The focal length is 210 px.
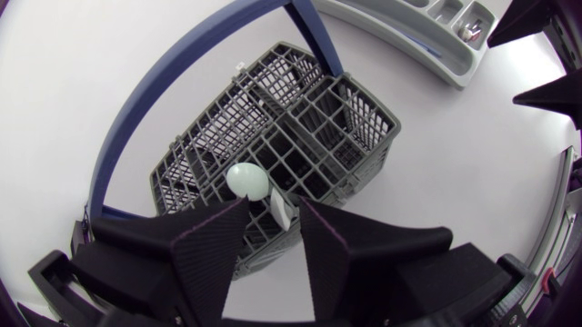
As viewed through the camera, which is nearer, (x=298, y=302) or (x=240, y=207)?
(x=240, y=207)

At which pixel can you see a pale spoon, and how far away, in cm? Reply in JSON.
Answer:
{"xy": [247, 178], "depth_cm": 12.7}

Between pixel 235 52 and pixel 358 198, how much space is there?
1.245 feet

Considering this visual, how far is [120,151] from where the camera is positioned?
8.3 cm

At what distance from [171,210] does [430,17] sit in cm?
43.6

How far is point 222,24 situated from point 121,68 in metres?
0.580

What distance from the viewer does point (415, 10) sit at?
226 millimetres

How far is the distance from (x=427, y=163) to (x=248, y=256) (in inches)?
8.76

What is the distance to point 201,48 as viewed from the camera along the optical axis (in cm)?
8.0

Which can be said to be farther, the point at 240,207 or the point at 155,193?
the point at 155,193

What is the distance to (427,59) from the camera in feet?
0.686

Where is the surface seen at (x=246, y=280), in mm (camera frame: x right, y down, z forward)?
(-50, 185, 244)

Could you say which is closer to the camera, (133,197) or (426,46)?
(426,46)

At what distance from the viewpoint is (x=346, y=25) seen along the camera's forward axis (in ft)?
1.051

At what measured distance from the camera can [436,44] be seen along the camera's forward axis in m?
0.236

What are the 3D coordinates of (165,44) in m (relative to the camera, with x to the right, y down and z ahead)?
(-0.341, -0.305, 0.478)

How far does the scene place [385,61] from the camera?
270 millimetres

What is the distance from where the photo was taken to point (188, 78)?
0.453 meters
